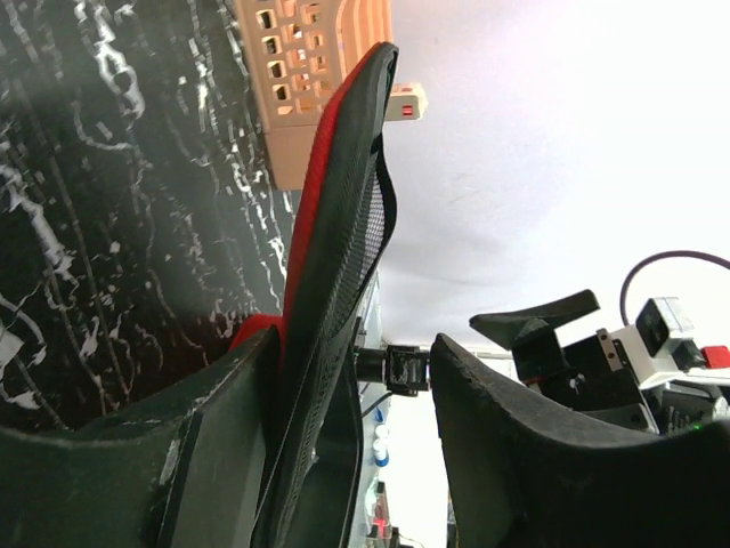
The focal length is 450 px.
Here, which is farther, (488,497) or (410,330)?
(410,330)

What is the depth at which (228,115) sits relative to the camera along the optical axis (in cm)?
37.9

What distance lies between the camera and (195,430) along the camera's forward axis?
7.4 centimetres

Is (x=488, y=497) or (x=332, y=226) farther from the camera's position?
(x=332, y=226)

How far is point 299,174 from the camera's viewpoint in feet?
1.540

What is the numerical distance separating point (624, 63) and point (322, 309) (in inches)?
31.81

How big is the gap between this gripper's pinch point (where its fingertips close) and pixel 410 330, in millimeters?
1025

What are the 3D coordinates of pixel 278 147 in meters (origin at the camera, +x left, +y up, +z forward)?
(0.079, 0.131, 0.456)

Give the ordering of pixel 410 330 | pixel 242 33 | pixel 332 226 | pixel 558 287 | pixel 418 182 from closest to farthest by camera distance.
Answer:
1. pixel 332 226
2. pixel 242 33
3. pixel 418 182
4. pixel 558 287
5. pixel 410 330

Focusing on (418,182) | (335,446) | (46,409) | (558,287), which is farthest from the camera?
(558,287)

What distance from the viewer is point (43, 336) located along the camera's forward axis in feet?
0.692

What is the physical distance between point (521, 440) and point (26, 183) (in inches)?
9.11

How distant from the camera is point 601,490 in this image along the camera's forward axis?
0.049 m

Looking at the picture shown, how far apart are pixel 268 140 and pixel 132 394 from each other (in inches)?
11.10

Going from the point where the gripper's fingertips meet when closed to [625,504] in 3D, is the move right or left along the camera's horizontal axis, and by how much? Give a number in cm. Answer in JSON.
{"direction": "right", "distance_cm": 2.9}

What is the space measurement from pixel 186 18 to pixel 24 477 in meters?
0.355

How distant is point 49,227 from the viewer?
0.213 meters

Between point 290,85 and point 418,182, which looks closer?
point 290,85

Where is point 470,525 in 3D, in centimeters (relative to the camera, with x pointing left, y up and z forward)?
(-2.3, -5.1, 9.1)

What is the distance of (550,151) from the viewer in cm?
81.5

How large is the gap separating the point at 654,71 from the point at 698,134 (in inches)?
5.46

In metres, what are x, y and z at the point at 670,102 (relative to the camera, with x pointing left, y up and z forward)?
(-0.516, 0.288, 0.729)

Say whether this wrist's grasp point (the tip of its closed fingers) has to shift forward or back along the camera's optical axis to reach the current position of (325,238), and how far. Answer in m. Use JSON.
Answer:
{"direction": "back", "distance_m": 0.021}

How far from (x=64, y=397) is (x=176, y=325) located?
0.096 m

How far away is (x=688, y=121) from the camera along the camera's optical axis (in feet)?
2.422

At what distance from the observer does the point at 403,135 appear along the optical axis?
2.766 ft

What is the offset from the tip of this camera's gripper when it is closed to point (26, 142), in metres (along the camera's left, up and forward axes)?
(0.148, 0.080, 0.052)
